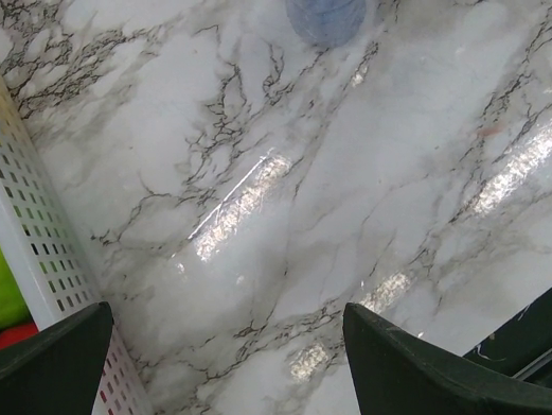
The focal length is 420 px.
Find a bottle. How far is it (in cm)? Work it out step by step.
Position in the image: (326, 23)
Edge pixels: (291, 23), (361, 23)
Apparent span = 361 − 291 = 70 px
Physical span ≈ 4.0 cm
Distance from the camera = focal length × physical span / apparent span = 420 × 4.0 / 70 = 24.0 cm
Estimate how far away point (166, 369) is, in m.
0.29
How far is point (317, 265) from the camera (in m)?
0.26
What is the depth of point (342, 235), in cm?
25.6
